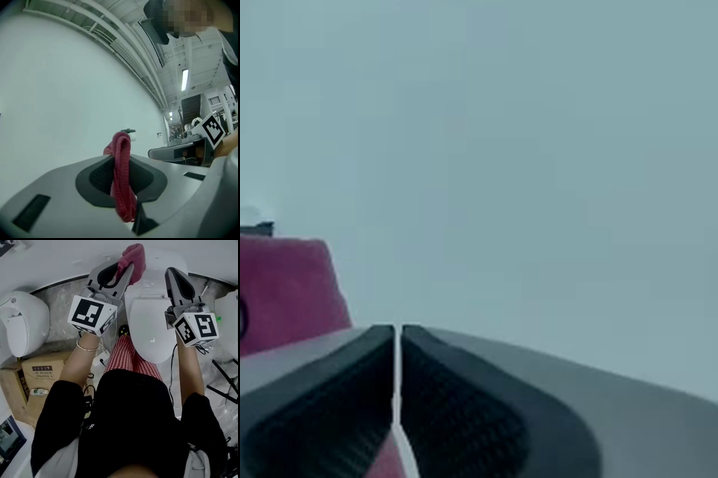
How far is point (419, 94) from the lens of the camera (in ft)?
1.83

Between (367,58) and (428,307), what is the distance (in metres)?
0.49

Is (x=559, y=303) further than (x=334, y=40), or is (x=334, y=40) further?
(x=334, y=40)

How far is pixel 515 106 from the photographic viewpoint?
0.51 metres

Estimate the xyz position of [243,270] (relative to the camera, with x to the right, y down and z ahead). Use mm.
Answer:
(-110, 20, 142)

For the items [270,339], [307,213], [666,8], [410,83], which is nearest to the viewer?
[270,339]

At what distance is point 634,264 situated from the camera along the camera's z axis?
1.572 feet

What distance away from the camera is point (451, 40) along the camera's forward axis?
21.03 inches

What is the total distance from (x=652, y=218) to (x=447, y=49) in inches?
16.66

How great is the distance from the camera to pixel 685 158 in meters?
0.45

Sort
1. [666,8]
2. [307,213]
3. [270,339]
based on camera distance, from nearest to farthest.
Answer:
1. [270,339]
2. [666,8]
3. [307,213]

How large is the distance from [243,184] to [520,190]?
0.66 m

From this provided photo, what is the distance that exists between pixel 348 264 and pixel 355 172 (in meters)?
0.17

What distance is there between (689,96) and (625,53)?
11.1 centimetres

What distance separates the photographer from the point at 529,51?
0.50m

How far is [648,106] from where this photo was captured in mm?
458

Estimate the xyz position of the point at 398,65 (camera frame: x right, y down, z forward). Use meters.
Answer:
(-0.140, -0.319, 0.566)

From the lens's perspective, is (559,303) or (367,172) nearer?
(559,303)

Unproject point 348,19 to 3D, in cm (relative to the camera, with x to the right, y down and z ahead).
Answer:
(-26.7, -46.5, 59.7)

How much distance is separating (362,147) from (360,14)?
301mm

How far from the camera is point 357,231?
1.988ft

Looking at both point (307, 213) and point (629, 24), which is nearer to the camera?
point (629, 24)

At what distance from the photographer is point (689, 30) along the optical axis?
1.404ft
